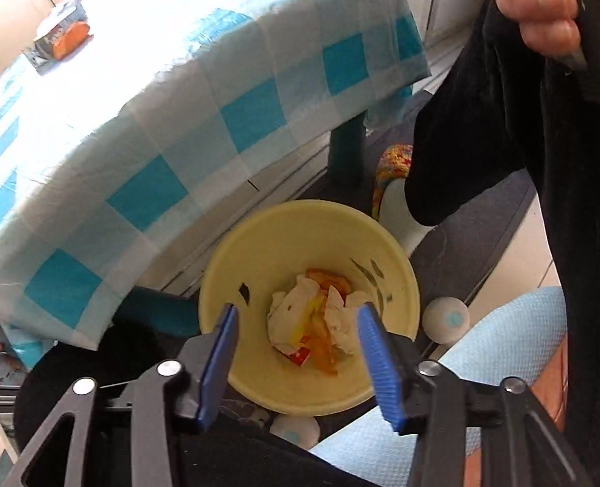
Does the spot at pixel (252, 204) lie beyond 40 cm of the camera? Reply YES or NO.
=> YES.
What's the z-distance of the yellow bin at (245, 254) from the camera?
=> Approximately 34.6 cm.
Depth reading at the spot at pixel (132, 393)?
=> Approximately 6.9 cm.
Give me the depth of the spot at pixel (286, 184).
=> Approximately 61.6 cm.
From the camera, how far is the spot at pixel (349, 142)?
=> Approximately 48.7 cm.
